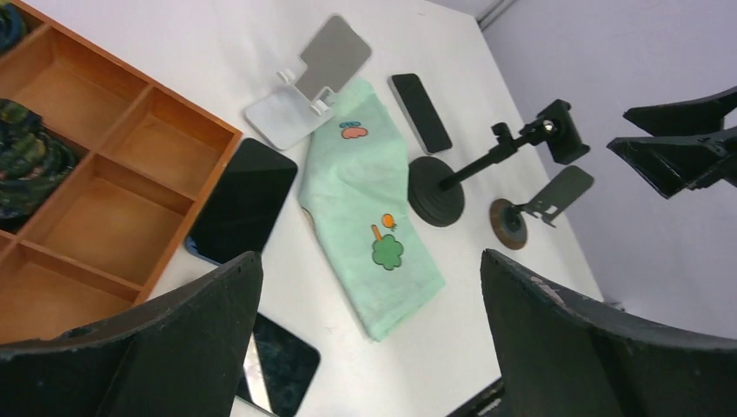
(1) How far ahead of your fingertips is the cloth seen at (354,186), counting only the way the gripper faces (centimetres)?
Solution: 23.3cm
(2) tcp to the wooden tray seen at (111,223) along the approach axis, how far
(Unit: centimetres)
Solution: 11.5cm
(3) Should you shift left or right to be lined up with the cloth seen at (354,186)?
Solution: left
